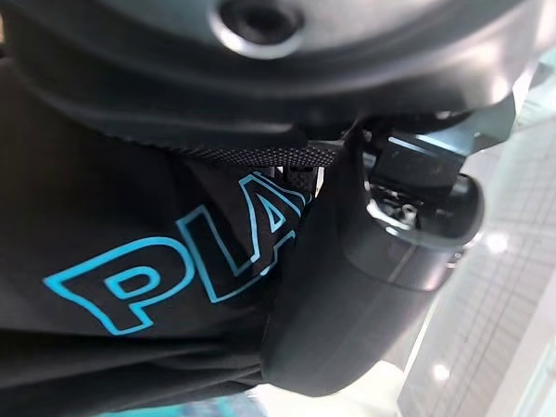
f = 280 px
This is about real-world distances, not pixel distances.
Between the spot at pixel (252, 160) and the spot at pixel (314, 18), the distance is 5.0 cm.
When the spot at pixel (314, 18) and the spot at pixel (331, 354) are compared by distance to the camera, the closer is the spot at pixel (314, 18).
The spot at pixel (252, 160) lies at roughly 9.0 cm from the camera.
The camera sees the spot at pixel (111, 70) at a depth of 5.3 cm.
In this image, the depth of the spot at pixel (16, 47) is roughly 5.1 cm.
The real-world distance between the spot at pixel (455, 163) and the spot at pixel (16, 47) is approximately 8.8 cm.
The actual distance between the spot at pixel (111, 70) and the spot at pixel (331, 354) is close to 8.6 cm.
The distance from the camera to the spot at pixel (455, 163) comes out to 6.3 cm.
